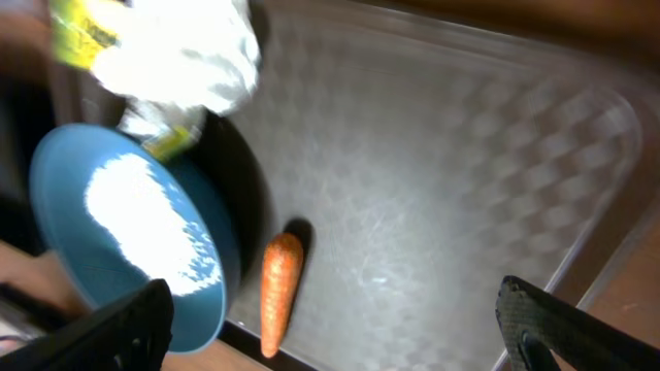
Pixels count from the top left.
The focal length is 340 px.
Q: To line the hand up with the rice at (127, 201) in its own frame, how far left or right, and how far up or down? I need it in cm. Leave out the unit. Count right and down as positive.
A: -18.7, 7.2
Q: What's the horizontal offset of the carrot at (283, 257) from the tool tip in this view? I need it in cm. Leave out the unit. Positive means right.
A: -3.1
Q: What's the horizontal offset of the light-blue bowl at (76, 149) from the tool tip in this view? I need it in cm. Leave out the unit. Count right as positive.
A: -20.5
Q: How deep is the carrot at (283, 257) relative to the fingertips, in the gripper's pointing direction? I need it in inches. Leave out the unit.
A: 4.6
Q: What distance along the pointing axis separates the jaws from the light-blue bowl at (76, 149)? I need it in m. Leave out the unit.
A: 0.184
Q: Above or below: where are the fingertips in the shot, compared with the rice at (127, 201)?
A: below
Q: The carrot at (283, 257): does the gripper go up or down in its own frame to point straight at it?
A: down
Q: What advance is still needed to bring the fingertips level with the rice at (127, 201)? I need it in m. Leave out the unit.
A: 0.201
